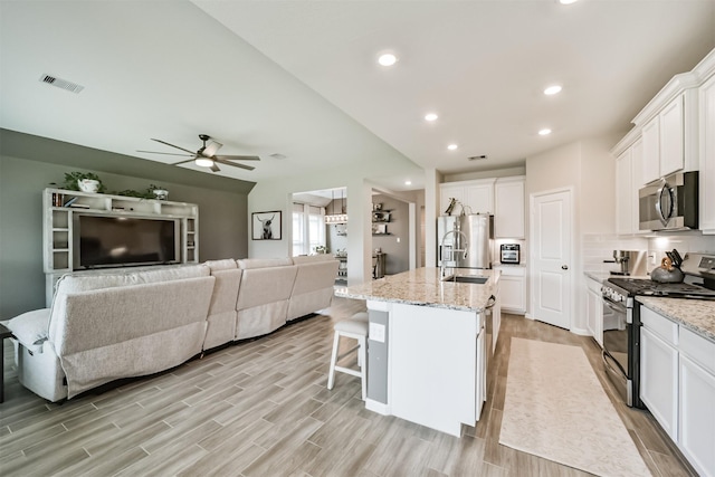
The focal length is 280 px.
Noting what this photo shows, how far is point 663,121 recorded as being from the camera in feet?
7.88

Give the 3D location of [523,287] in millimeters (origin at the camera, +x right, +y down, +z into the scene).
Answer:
(2753, 816, 4664)

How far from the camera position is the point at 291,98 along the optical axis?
327 centimetres

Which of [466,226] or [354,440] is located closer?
[354,440]

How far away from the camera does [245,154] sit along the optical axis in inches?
212

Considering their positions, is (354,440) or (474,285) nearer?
(354,440)

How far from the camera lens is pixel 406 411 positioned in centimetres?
205

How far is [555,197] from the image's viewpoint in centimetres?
418

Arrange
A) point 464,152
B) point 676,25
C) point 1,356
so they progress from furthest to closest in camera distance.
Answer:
point 464,152, point 1,356, point 676,25

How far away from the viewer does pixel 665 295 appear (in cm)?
204

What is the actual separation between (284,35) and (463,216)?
401 centimetres

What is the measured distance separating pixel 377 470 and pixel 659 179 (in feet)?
10.8

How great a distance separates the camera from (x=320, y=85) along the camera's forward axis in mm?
2375

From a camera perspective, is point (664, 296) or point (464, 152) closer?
point (664, 296)

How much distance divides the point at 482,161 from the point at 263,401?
4643 mm

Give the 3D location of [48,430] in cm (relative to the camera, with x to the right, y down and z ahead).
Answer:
(-212, 132, 192)

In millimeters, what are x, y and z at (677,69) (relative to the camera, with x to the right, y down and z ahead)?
(2629, -1386, 2309)

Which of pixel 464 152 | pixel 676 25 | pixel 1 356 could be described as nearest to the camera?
pixel 676 25

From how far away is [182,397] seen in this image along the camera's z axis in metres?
2.35

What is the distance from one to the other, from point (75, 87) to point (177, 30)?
1.77m

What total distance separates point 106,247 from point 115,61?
409 cm

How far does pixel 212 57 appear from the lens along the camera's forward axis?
8.25ft

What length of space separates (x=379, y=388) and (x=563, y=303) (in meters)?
3.41
